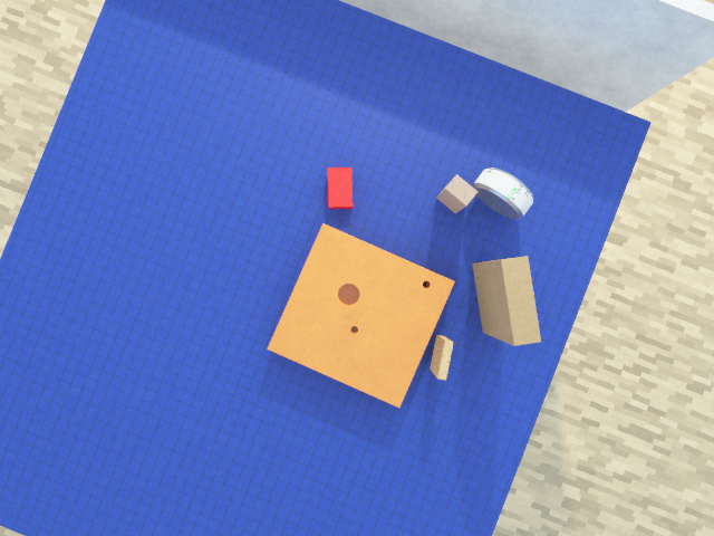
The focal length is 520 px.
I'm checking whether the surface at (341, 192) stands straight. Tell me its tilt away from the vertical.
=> approx. 90 degrees
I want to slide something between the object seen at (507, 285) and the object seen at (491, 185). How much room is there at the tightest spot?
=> approx. 2.5 inches
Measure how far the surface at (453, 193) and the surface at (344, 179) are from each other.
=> approx. 6.6 inches
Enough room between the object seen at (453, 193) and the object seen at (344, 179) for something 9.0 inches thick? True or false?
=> false
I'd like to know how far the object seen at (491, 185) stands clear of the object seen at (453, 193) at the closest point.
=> approx. 0.5 inches
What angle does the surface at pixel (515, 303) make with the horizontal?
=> approx. 0 degrees
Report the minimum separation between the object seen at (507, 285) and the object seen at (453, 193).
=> approx. 3.2 inches
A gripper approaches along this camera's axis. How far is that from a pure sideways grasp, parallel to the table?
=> approx. 89 degrees
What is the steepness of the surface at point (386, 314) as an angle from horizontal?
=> approx. 0 degrees
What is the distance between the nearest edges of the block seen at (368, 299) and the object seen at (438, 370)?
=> approx. 0.5 inches
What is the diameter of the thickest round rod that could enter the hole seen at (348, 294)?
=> approx. 1.3 inches
